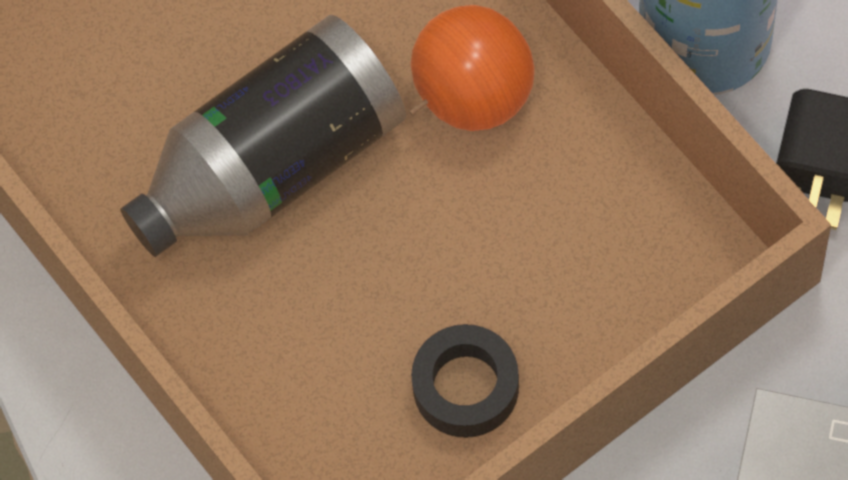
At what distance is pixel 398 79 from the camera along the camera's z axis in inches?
66.34

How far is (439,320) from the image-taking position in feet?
5.361

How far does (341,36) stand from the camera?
162.4cm

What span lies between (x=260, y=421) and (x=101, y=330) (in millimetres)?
90

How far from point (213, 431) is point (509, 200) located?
214 millimetres

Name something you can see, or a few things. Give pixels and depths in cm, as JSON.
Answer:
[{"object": "plug", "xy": [817, 148], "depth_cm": 162.8}]

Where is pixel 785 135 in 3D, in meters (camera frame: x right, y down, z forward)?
(0.181, -0.052, 1.636)

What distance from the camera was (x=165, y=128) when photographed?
1.680 metres

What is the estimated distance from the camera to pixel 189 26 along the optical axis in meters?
1.702

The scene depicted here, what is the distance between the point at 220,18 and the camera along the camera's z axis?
1703 mm

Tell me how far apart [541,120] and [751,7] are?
0.140 metres

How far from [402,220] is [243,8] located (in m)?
0.147

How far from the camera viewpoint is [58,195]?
5.474 feet

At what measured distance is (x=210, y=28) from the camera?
1701 mm

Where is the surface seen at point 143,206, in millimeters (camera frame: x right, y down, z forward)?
(-138, -17, 1613)
